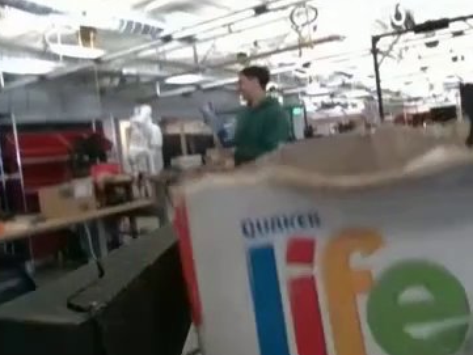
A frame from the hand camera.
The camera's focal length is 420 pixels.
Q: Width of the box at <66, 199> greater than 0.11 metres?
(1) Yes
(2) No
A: (1)
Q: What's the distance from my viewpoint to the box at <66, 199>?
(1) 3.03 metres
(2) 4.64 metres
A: (1)
